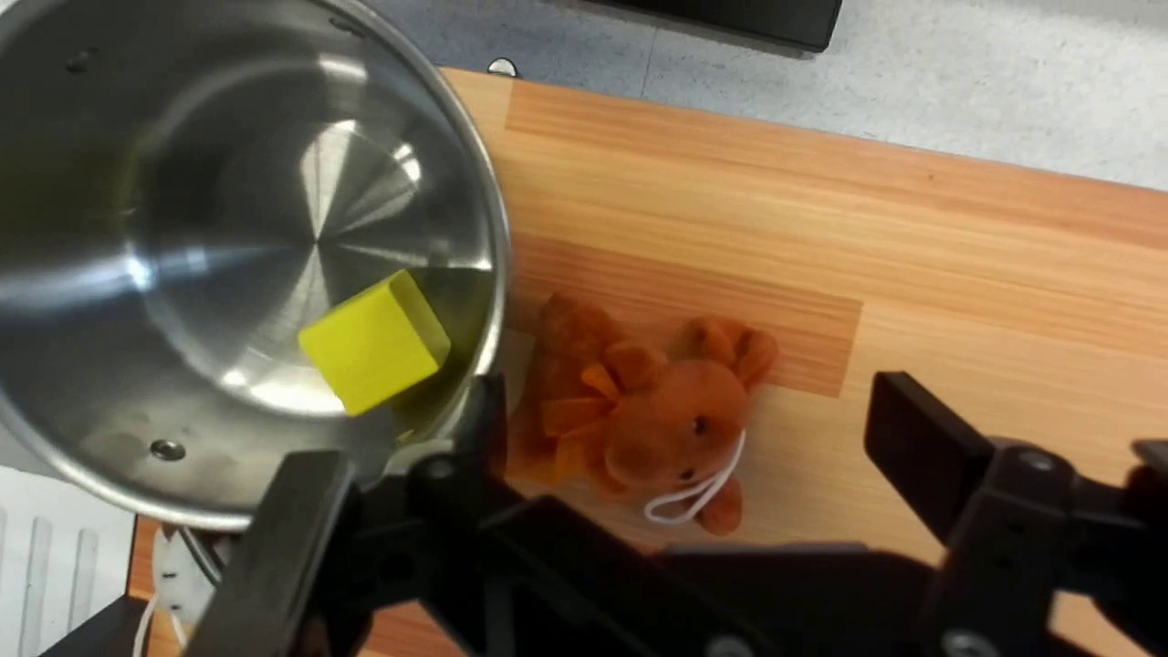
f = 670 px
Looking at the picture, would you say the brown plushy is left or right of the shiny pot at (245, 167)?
right
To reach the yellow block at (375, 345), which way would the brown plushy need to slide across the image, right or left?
left
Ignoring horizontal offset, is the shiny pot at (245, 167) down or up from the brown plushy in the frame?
up
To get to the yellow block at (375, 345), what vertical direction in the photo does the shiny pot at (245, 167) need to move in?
down
